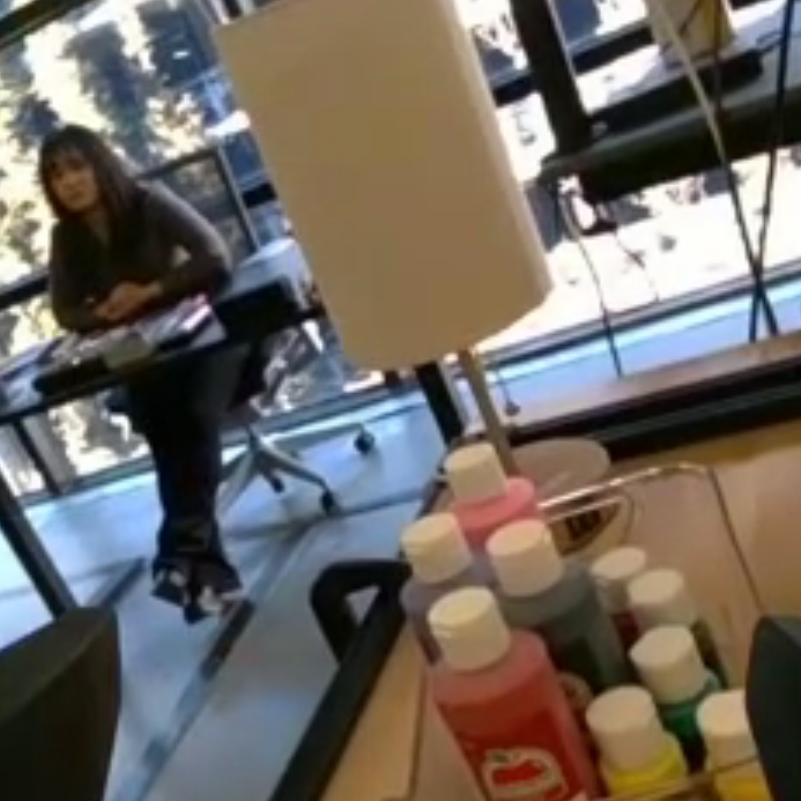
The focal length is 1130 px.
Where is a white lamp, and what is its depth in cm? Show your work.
Location: (351, 60)
Edge pixels: (305, 259), (516, 180)
Size in the image = sqrt((516 - 305)^2 + (259 - 180)^2) = 225 px
Physical size: about 14.7 cm
Distance = focal length * physical size / size in the image = 1130 * 14.7 / 225 = 73.8 cm
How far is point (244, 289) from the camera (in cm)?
232.9
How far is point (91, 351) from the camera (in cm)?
252.7
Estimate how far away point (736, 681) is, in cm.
60.5
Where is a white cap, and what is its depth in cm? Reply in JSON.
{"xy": [667, 657], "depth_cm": 46.8}
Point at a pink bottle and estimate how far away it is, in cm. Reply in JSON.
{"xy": [497, 691], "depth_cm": 43.4}
